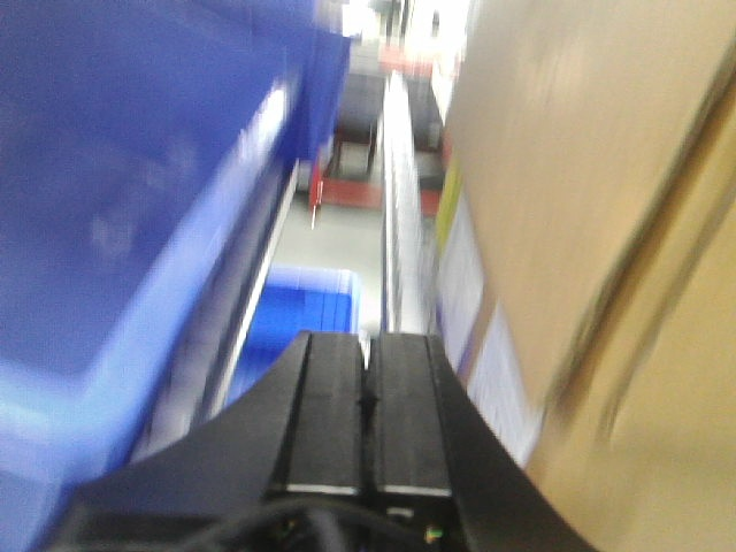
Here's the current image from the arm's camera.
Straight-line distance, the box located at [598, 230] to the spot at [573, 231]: 16mm.
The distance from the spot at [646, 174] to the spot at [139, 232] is 435mm.
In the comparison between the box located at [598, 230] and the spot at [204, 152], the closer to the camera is the box located at [598, 230].
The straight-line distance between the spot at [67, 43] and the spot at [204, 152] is 161mm.
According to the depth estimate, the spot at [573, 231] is 211mm from the camera.
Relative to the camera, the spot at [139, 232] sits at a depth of 510mm.
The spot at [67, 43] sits 561mm from the camera.
